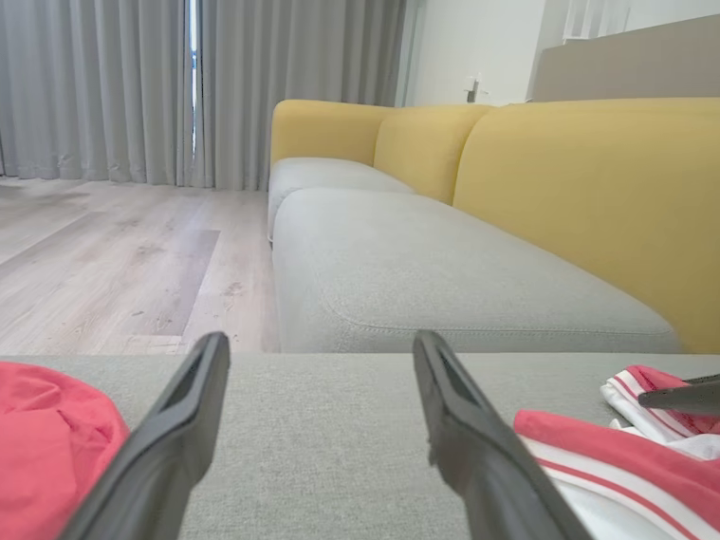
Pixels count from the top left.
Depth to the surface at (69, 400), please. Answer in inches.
10.4 in

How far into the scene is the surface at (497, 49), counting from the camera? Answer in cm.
210.5 cm

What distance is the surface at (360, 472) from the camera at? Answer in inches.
10.3 in

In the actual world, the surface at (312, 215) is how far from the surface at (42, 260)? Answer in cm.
115.1 cm

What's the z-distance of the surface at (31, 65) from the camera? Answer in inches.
119.4 in

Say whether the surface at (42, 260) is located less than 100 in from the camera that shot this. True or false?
True

